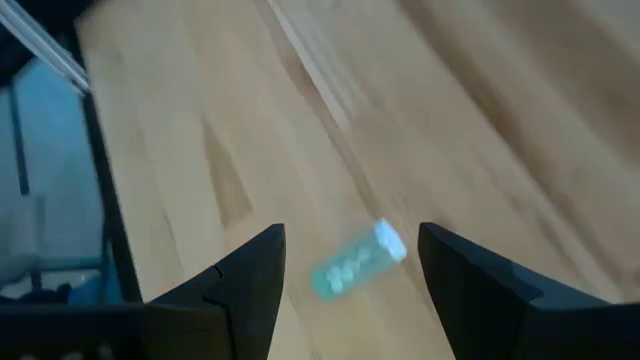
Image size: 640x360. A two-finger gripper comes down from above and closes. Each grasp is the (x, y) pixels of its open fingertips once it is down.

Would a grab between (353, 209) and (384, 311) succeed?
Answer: Yes

